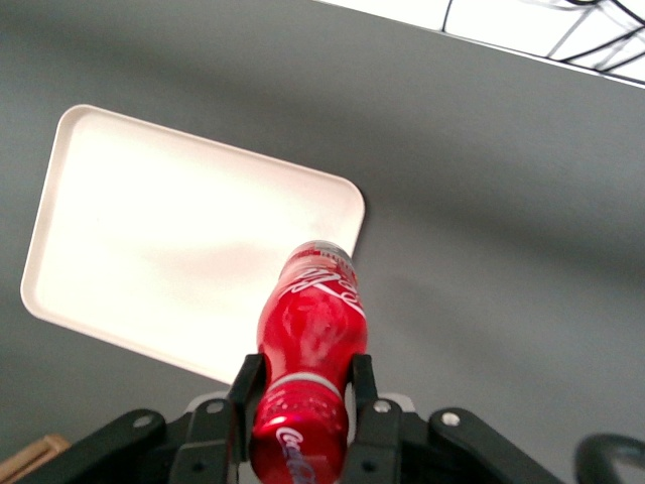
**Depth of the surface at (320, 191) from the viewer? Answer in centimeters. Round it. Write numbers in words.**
Forty-four centimetres.

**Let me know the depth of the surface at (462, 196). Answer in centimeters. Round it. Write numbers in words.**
Forty-three centimetres.

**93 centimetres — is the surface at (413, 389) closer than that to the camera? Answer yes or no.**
Yes.

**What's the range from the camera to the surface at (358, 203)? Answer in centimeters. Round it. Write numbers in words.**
Forty-four centimetres.

